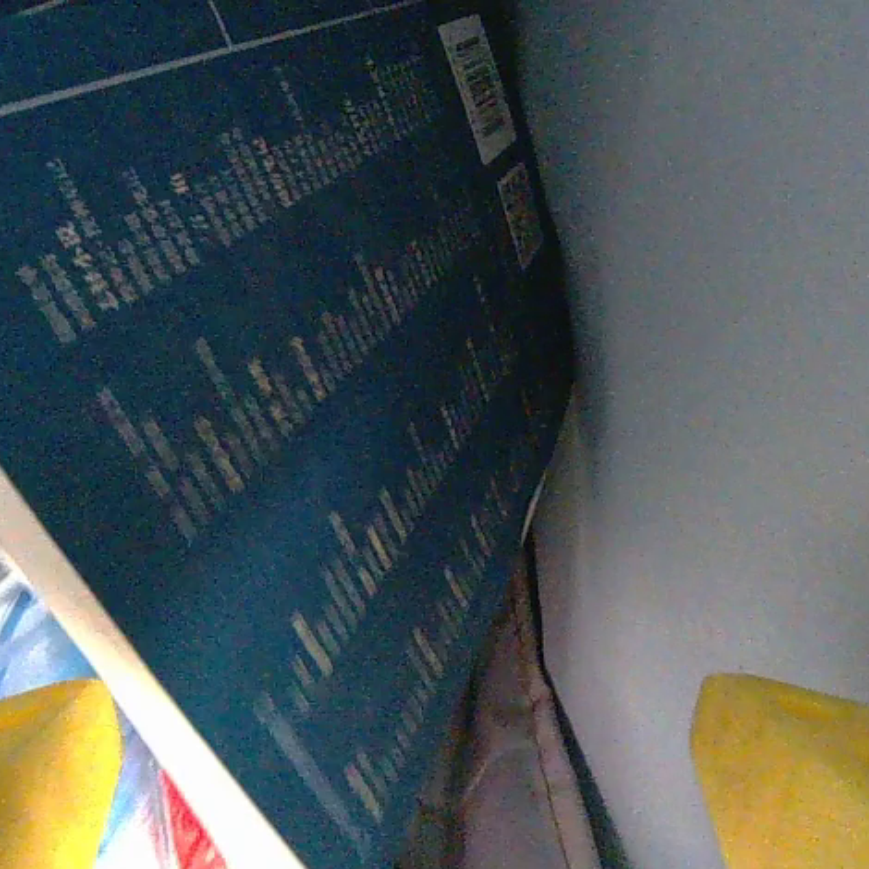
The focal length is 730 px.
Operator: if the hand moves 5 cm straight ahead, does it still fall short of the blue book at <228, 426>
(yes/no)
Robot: no
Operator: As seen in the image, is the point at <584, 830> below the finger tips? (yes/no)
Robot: yes
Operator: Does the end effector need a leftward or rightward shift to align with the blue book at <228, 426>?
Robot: left
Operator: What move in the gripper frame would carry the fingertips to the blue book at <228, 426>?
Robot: left: 2.5 cm / up: 3.0 cm / forward: 2.2 cm
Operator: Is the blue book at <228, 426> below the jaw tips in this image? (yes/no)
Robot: no
